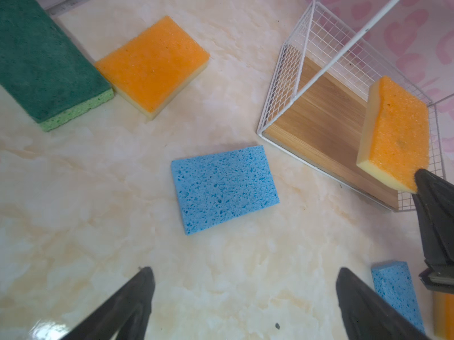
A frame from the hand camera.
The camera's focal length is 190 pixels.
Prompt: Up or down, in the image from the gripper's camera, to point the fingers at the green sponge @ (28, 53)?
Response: up

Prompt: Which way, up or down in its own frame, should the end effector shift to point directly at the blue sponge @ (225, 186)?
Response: down

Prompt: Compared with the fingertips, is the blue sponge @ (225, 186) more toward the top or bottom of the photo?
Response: top

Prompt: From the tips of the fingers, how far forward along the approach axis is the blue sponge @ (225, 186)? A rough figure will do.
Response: about 13 cm

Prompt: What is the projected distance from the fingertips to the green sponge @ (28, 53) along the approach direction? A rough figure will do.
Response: about 14 cm

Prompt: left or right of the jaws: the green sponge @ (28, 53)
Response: left

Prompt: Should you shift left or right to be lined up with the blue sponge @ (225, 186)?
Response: left

